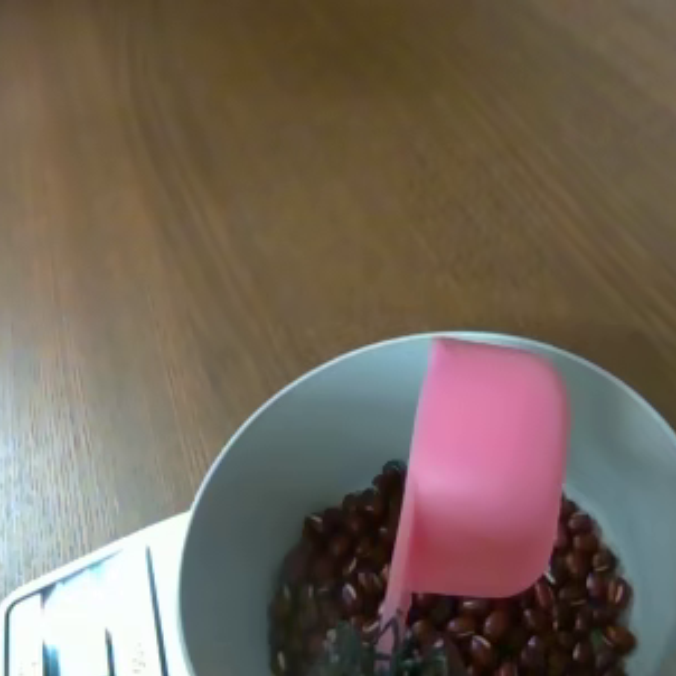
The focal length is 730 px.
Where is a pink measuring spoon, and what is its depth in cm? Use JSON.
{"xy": [491, 415], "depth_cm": 11.9}
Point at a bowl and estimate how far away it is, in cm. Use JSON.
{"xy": [307, 451], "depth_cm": 20.1}
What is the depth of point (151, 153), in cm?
44.0
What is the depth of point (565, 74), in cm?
42.4
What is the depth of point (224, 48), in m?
0.510
